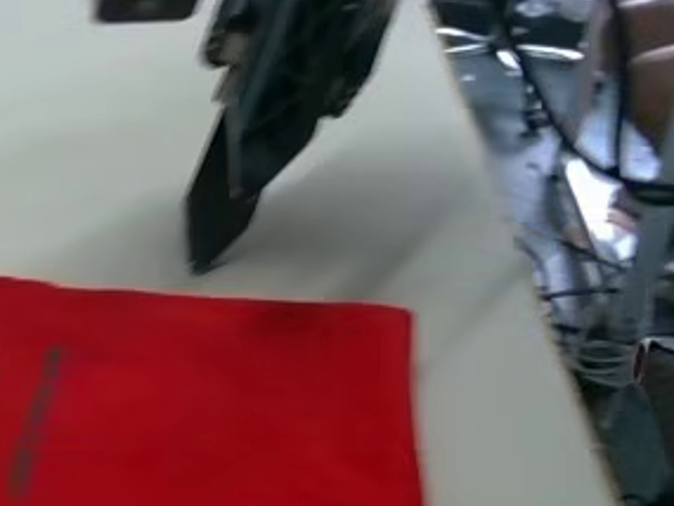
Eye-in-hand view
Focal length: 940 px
Query: What's the depth of the point at [266, 138] in this frame? Roughly is fine. Write numbers in words.
Result: Thirty-two centimetres
Query: Can you tell how far the point at [403, 400] is from the camera? Roughly is fine. Write numbers in words.
Result: Twenty-eight centimetres
Query: What depth does the camera see the point at [237, 303] at? Roughly is fine. Write numbers in words.
Result: Thirty-two centimetres
Query: Depth reading at the point at [521, 329]? Roughly is fine. Write numbers in words.
Result: Thirty-three centimetres
Query: The point at [27, 284] is how far from the camera? Roughly is fine. Write numbers in words.
Result: Thirty-two centimetres
Query: Based on this photo, what's the distance between the point at [237, 303] and the point at [266, 138]? Roughly is fine. Write numbers in words.
Result: Six centimetres
Query: Please tell me the depth of the point at [294, 370] as seen from the camera. Roughly is fine. Write numbers in words.
Result: Twenty-nine centimetres
